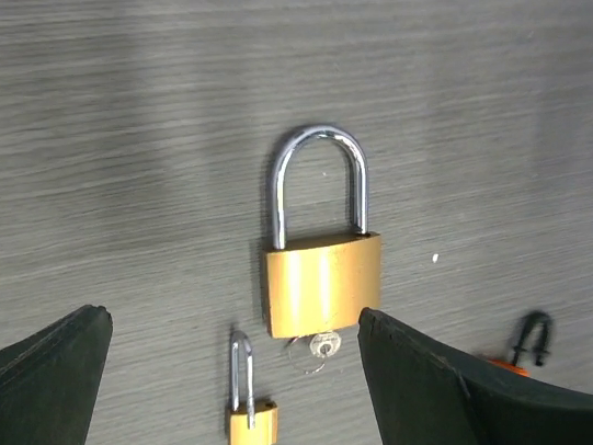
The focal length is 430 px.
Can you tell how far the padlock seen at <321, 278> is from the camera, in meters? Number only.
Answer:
0.227
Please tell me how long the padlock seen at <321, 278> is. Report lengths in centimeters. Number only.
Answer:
10.8
